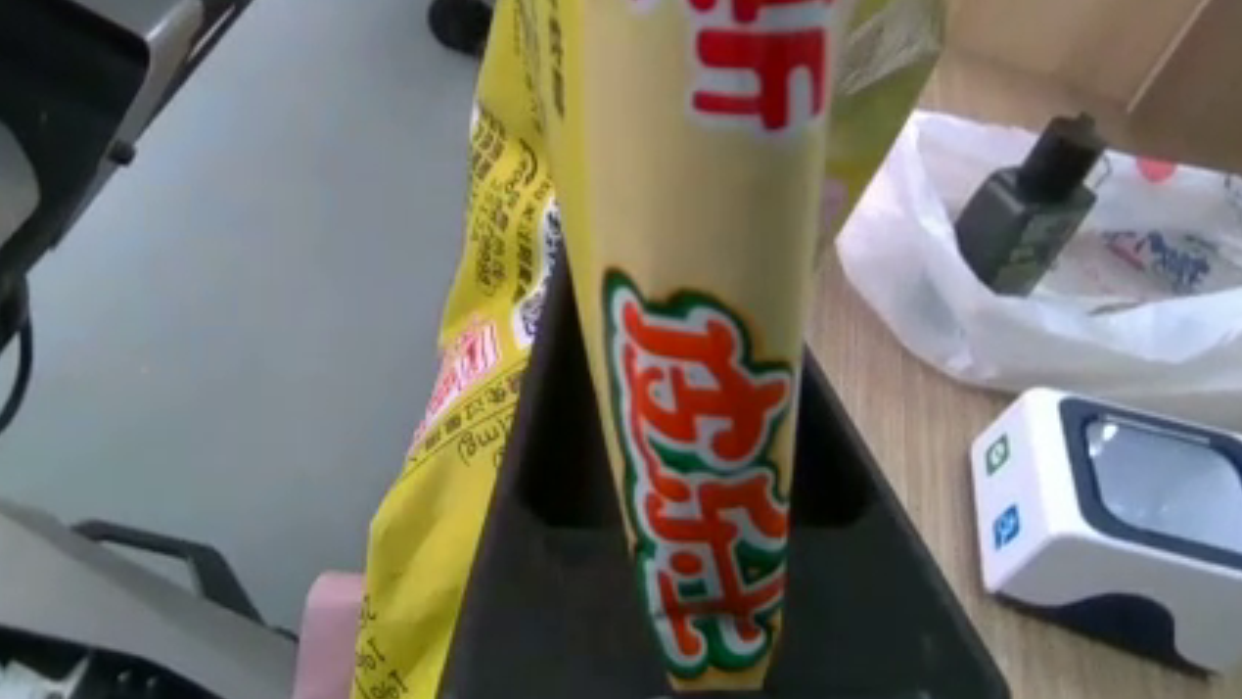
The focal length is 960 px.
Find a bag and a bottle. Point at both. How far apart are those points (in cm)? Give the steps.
Bag: pixel (1222, 309), depth ≈ 52.2 cm
Bottle: pixel (1020, 218), depth ≈ 50.9 cm
Gap across the image ≈ 12.8 cm
Depth gap = 52.2 - 50.9 = 1.3 cm
Straight-line distance = √(gap across the image² + depth gap²) = √(12.8² + 1.3²) = 12.9 cm
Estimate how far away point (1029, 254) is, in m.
0.52
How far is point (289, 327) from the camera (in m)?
1.44
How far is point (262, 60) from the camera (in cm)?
194.9
